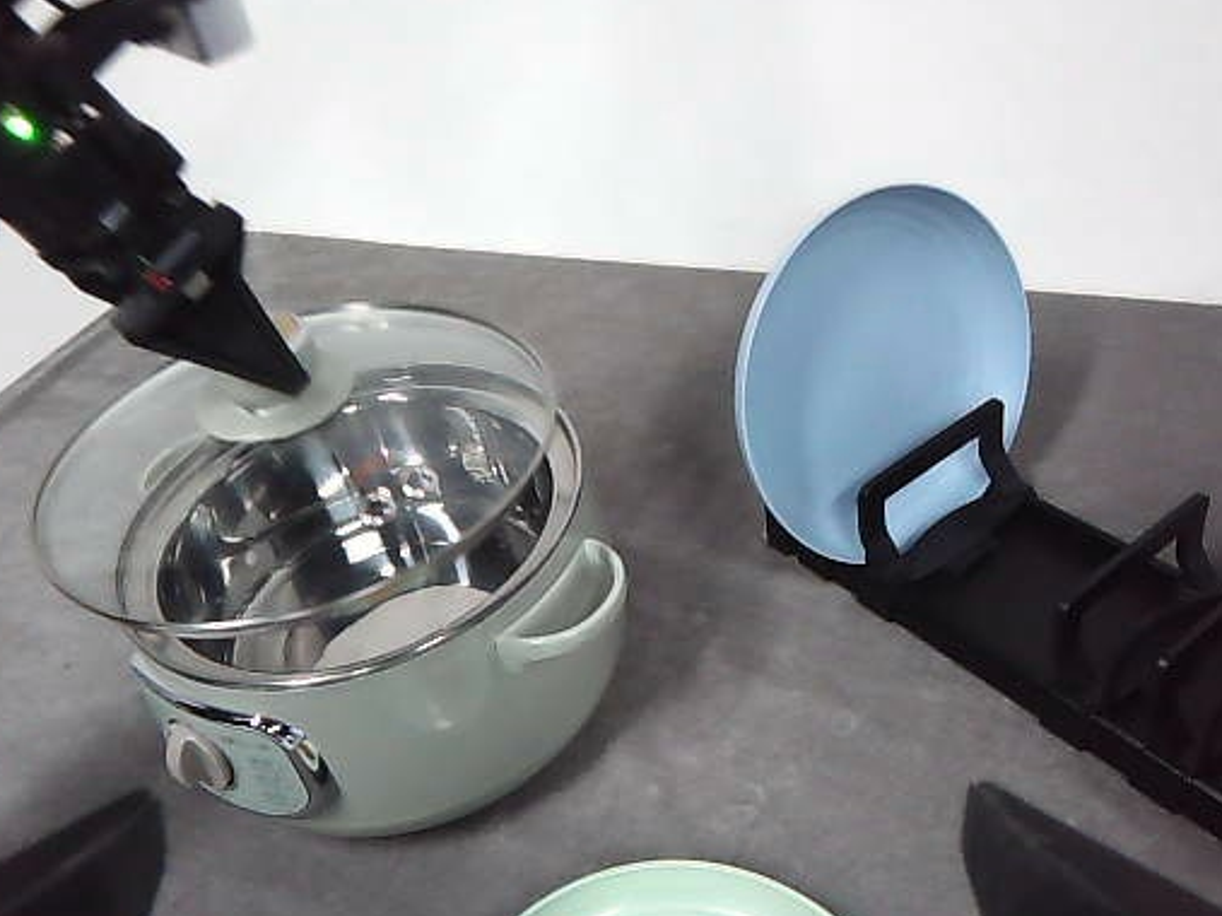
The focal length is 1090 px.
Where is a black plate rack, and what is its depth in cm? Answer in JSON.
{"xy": [1172, 671], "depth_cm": 46.3}
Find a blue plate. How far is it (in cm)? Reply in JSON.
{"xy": [888, 324], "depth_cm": 60.0}
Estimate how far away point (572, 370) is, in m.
0.83
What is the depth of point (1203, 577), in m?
0.54
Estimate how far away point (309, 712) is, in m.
0.47
